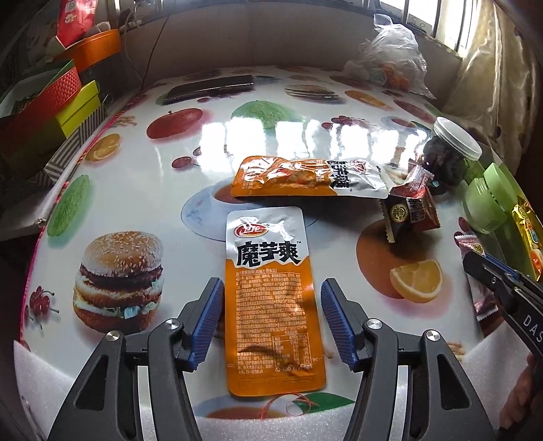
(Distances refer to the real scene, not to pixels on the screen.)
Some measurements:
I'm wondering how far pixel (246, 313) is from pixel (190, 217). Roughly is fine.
They're about 3 inches apart.
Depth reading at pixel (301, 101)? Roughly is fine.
Looks like 11 inches.
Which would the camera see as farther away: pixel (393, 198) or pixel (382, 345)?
Farther: pixel (393, 198)
